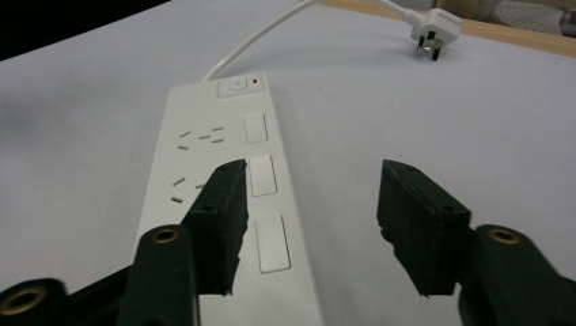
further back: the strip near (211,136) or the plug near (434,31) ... the plug
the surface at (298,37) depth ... 13.8 inches
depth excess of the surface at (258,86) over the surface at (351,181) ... 1.6 inches
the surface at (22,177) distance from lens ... 8.9 inches
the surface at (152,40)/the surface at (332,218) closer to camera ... the surface at (332,218)
